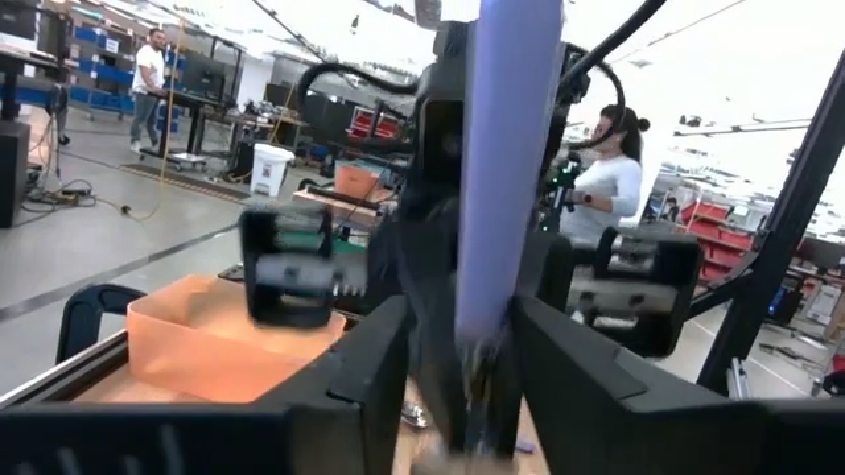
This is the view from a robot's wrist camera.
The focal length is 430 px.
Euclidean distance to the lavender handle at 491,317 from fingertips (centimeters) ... 0.7
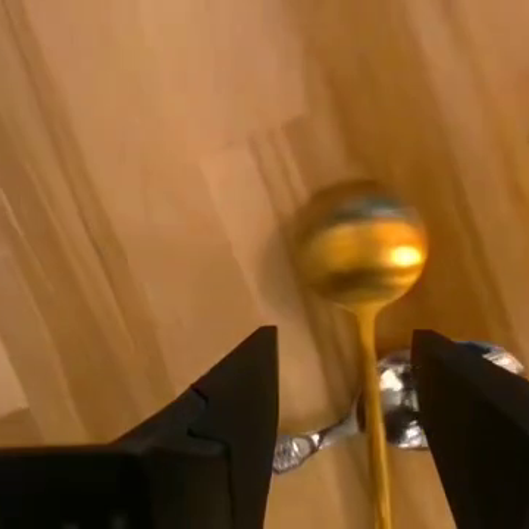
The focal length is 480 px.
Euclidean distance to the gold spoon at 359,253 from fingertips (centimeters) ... 4.0
